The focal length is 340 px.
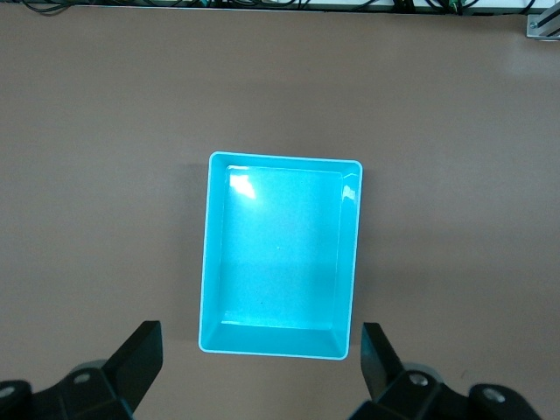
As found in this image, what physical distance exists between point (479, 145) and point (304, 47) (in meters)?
0.38

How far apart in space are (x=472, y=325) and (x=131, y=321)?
658 mm

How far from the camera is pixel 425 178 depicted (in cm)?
64.2

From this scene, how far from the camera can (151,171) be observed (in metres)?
0.63

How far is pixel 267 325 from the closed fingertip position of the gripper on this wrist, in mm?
505

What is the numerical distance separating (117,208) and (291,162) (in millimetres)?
339

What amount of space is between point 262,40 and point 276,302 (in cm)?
49.1

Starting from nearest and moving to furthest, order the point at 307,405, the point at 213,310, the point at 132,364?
the point at 132,364 → the point at 213,310 → the point at 307,405

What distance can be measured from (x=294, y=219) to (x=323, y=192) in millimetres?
74

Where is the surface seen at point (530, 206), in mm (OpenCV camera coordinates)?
(479, -13, 649)

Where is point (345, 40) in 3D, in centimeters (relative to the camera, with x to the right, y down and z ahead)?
(11.7, -32.3, 63.0)

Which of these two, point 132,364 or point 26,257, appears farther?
point 26,257

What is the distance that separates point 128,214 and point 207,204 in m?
0.20

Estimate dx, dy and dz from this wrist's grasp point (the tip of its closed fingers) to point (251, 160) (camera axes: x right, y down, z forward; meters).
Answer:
(-0.042, -0.151, 0.405)

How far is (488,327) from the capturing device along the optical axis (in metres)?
0.66

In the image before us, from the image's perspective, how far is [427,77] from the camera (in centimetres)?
63.5

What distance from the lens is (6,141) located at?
2.042 ft

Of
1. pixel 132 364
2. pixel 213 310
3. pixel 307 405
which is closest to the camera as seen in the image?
pixel 132 364

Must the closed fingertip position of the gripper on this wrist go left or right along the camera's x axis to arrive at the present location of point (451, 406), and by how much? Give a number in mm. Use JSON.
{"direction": "right", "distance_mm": 60}

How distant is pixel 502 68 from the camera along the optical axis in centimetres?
63.8

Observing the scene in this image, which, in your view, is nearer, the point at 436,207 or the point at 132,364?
the point at 132,364

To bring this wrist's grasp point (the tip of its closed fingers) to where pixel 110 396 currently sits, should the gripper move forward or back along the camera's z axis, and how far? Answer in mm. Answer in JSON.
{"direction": "back", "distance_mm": 73}

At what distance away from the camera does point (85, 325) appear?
2.097ft

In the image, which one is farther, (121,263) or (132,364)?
(121,263)

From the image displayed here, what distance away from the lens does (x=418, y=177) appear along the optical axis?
642 mm

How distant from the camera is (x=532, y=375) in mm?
661

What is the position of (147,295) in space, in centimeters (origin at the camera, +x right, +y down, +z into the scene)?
(-25.6, 15.4, 64.0)
